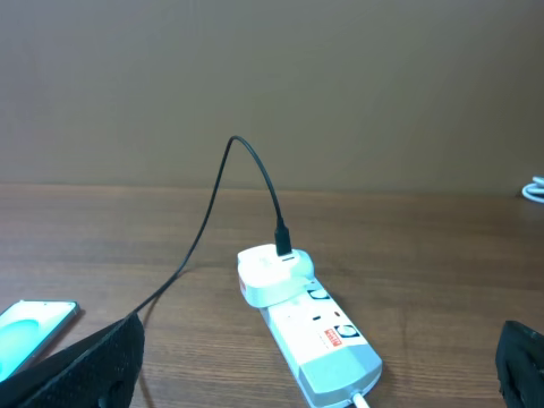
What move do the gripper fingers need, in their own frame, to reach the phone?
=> Left: 27.6 cm; down: 17.6 cm; forward: 16.1 cm.
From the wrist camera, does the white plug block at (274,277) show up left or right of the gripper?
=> Left.
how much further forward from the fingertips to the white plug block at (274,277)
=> 20.5 cm.
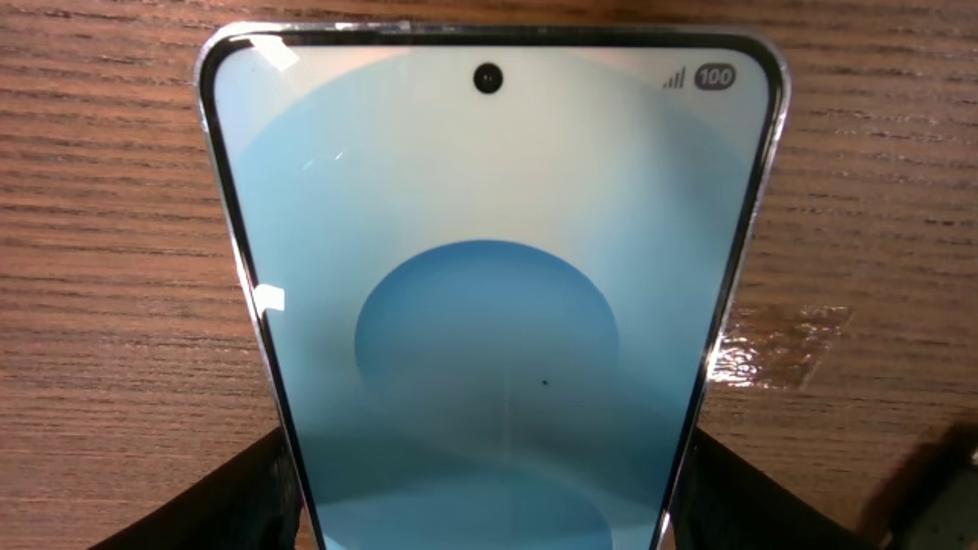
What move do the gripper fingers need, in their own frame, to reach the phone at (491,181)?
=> Right: 0.1 cm; up: 5.5 cm; back: 0.8 cm.
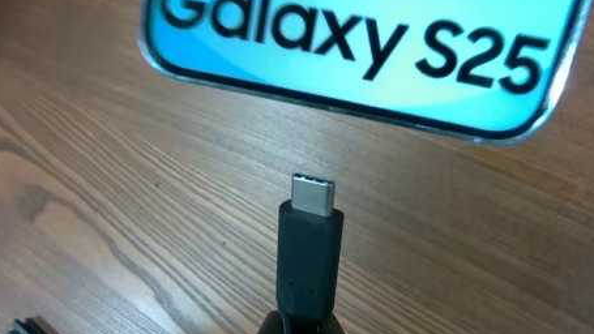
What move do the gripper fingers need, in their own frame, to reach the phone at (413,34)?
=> Right: 1.9 cm; up: 6.3 cm; forward: 0.3 cm.
